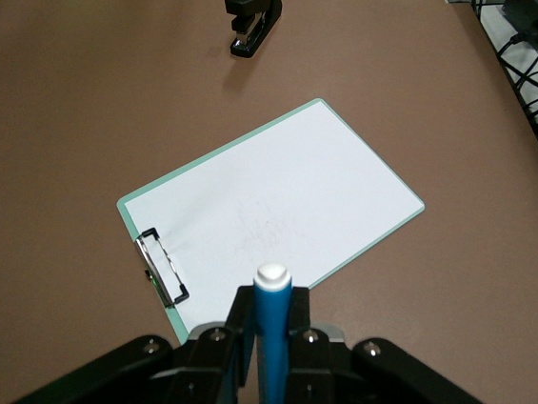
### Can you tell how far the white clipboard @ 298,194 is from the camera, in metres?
The camera is 0.451 m from the white clipboard @ 298,194.

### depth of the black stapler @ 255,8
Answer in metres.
Somewhere near 0.560 m.

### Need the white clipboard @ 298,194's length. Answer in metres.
0.308 m or so.

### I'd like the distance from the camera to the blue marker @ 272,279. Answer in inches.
Around 5.4 in.

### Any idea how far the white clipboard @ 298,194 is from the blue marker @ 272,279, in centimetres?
About 31.4 cm, straight-line.

